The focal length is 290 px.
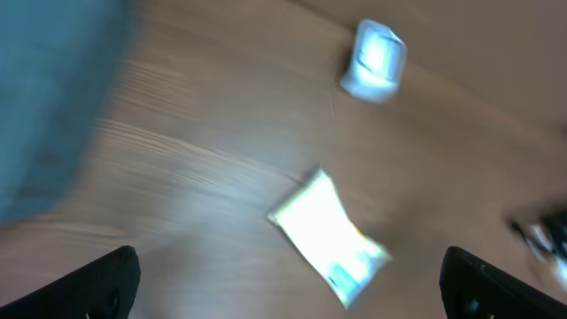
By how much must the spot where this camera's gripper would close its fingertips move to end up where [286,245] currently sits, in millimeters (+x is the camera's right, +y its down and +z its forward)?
(4, 121, 429)

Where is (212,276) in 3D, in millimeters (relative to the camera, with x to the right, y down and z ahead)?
(-119, 190, 471)

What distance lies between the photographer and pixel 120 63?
18.88 inches

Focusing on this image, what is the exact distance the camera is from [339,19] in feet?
2.180

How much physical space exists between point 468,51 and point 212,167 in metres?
0.783

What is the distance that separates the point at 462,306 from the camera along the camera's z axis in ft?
0.258

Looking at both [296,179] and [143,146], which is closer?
[143,146]

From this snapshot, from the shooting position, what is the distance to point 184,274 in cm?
45.7

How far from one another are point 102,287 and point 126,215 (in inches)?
16.45

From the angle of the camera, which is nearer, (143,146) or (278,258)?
(143,146)

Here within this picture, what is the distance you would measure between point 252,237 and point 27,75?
1.378 feet

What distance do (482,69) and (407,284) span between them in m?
0.643

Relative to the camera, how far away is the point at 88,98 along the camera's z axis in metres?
0.437

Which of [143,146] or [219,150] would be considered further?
[219,150]

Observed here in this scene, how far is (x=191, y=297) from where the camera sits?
455mm

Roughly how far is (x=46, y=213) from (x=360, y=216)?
0.529 metres

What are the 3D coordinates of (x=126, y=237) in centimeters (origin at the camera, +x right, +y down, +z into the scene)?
(-24.3, 11.9, 43.8)

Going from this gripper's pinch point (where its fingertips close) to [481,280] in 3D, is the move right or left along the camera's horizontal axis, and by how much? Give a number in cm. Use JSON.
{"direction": "right", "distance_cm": 5.0}

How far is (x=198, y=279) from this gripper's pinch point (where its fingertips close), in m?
0.424

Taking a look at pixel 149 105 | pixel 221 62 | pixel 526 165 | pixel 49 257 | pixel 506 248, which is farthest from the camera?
pixel 526 165

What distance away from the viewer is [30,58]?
419 millimetres

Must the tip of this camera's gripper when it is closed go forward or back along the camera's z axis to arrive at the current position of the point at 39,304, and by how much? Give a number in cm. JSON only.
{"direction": "back", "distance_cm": 3.5}

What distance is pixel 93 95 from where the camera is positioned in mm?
441

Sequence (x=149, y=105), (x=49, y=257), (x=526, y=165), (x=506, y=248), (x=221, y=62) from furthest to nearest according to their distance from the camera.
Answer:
(x=526, y=165) → (x=506, y=248) → (x=221, y=62) → (x=149, y=105) → (x=49, y=257)

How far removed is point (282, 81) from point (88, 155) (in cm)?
36.3

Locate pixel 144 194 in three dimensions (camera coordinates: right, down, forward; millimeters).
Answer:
(-224, 55, 457)

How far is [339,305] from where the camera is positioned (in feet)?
1.769
